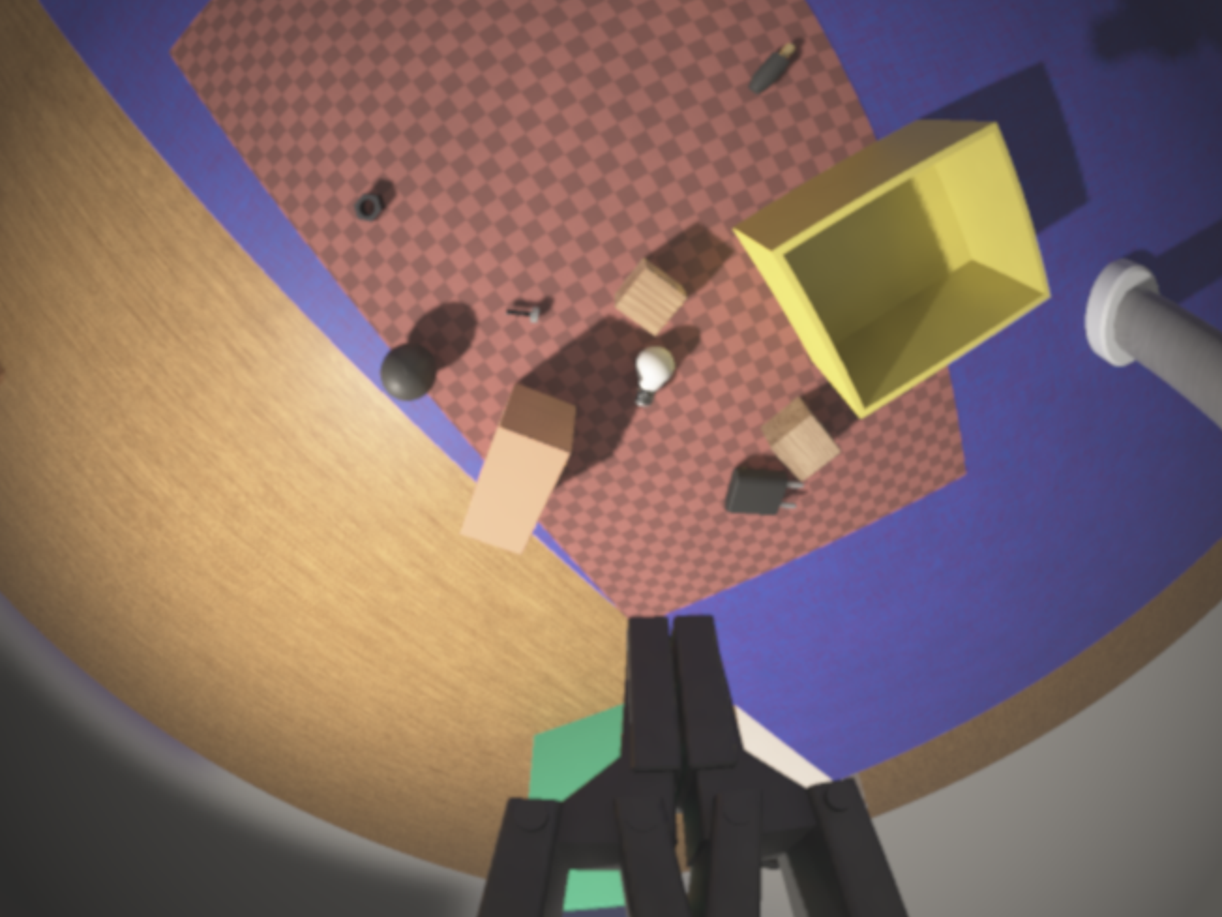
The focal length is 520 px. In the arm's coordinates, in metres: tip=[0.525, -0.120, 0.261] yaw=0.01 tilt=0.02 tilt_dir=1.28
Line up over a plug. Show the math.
Plug: pixel (771, 70)
Spot straight below the gripper: (627, 313)
Offset right in the picture ≈ 0.077 m
Offset up in the picture ≈ 0.139 m
Picture right, in the arm's axes = (cos(yaw), sin(yaw)) = (cos(0.01), sin(0.01)) = (1.000, 0.010)
Picture up, in the arm's axes = (-sin(yaw), cos(yaw)) = (-0.010, 1.000)
Move = offset right × picture right + offset up × picture up = 0.077 × (1.000, 0.010) + 0.139 × (-0.010, 1.000) = (0.076, 0.140) m
Target = tip + move = (0.525, -0.120) + (0.076, 0.140) = (0.601, 0.020) m
Distance to move = √(0.076² + 0.140²) = 0.159 m
Lined up before the move (within 0.02 m)? 0.159 ≥ 0.02, so no
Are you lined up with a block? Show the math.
Block: pixel (649, 297)
Spot straight below the gripper: (627, 313)
Offset right in the picture ≈ 0.012 m
Offset up in the picture ≈ 0.009 m
Picture right, in the arm's axes = (cos(yaw), sin(yaw)) = (cos(0.01), sin(0.01)) = (1.000, 0.010)
Picture up, in the arm's axes = (-sin(yaw), cos(yaw)) = (-0.010, 1.000)
Move = offset right × picture right + offset up × picture up = 0.012 × (1.000, 0.010) + 0.009 × (-0.010, 1.000) = (0.012, 0.009) m
Target = tip + move = (0.525, -0.120) + (0.012, 0.009) = (0.537, -0.111) m
Distance to move = √(0.012² + 0.009²) = 0.015 m
Lined up (within 0.02 m)? 0.015 < 0.02, so yes
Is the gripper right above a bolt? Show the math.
Bolt: pixel (525, 314)
Spot straight below the gripper: (627, 313)
Offset right in the picture ≈ -0.059 m
Offset up in the picture ≈ -0.005 m
Picture right, in the arm's axes = (cos(yaw), sin(yaw)) = (cos(0.01), sin(0.01)) = (1.000, 0.010)
Picture up, in the arm's axes = (-sin(yaw), cos(yaw)) = (-0.010, 1.000)
Move = offset right × picture right + offset up × picture up = -0.059 × (1.000, 0.010) + (-0.005) × (-0.010, 1.000) = (-0.059, -0.006) m
Target = tip + move = (0.525, -0.120) + (-0.059, -0.006) = (0.466, -0.126) m
Distance to move = √((-0.059)² + (-0.006)²) = 0.059 m
Lined up (within 0.02 m)? 0.059 ≥ 0.02, so no
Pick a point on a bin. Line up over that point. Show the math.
Bin: pixel (900, 255)
Spot straight below the gripper: (627, 313)
Offset right in the picture ≈ 0.172 m
Offset up in the picture ≈ 0.039 m
Picture right, in the arm's axes = (cos(yaw), sin(yaw)) = (cos(0.01), sin(0.01)) = (1.000, 0.010)
Picture up, in the arm's axes = (-sin(yaw), cos(yaw)) = (-0.010, 1.000)
Move = offset right × picture right + offset up × picture up = 0.172 × (1.000, 0.010) + 0.039 × (-0.010, 1.000) = (0.172, 0.041) m
Target = tip + move = (0.525, -0.120) + (0.172, 0.041) = (0.697, -0.079) m
Distance to move = √(0.172² + 0.041²) = 0.177 m
Lined up before the move (within 0.02 m)? 0.177 ≥ 0.02, so no
